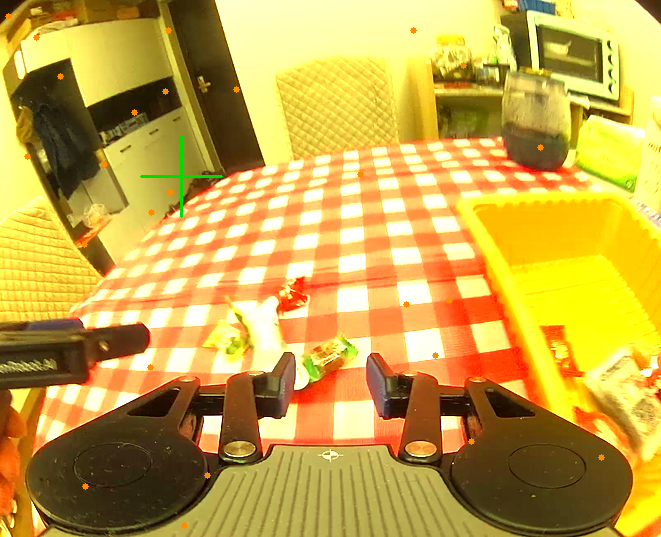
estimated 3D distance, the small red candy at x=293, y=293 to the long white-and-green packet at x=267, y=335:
6 centimetres
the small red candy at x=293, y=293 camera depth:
28 centimetres
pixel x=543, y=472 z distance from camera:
4 centimetres
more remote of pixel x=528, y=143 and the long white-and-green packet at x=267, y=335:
pixel x=528, y=143
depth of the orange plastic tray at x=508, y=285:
17 centimetres
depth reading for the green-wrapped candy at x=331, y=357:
22 centimetres
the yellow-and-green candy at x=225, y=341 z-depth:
26 centimetres
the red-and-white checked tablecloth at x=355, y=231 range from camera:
36 centimetres
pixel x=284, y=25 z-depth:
93 centimetres
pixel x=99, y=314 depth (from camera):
34 centimetres
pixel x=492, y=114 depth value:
107 centimetres
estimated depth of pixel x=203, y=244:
42 centimetres
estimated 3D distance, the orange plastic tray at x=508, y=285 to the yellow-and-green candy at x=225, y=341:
22 centimetres
